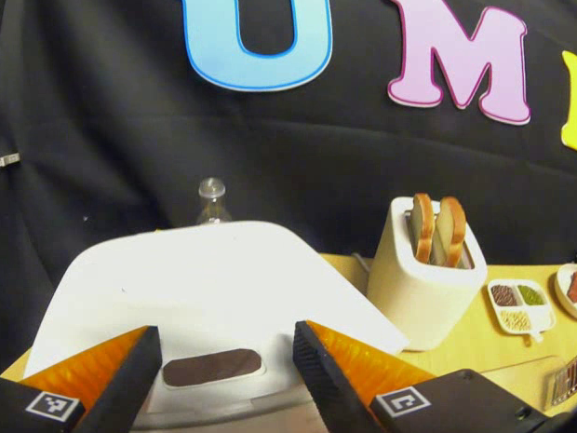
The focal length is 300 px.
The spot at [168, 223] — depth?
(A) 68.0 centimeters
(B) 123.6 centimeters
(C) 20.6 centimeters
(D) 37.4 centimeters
(A)
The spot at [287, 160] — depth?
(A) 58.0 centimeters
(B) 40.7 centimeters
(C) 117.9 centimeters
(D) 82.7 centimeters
(A)
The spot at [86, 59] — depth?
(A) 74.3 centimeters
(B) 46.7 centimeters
(B)
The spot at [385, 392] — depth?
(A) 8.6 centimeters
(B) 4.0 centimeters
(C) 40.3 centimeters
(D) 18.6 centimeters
(A)
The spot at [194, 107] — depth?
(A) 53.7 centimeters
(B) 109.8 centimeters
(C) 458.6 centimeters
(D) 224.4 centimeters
(A)
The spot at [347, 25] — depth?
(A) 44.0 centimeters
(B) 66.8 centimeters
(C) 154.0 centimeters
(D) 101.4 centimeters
(A)
